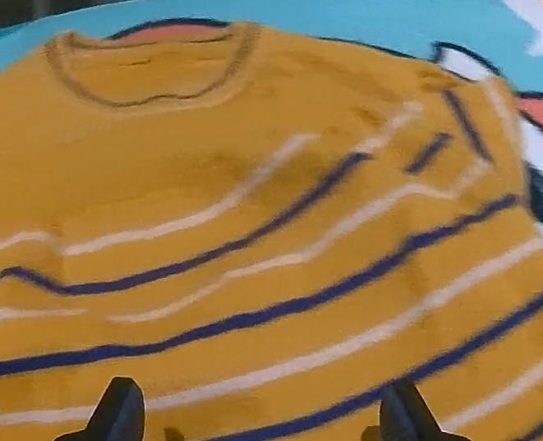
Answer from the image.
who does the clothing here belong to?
Can't tell from a photo.
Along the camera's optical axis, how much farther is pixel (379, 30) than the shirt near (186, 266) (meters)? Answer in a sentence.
It's 0.119 metres deeper.
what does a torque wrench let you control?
How tightly a fastener is turned
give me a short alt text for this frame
Striped garment on a colorful patterned surface
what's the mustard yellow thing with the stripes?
It's a striped top with a round neckline, like a T-shirt or sweater.
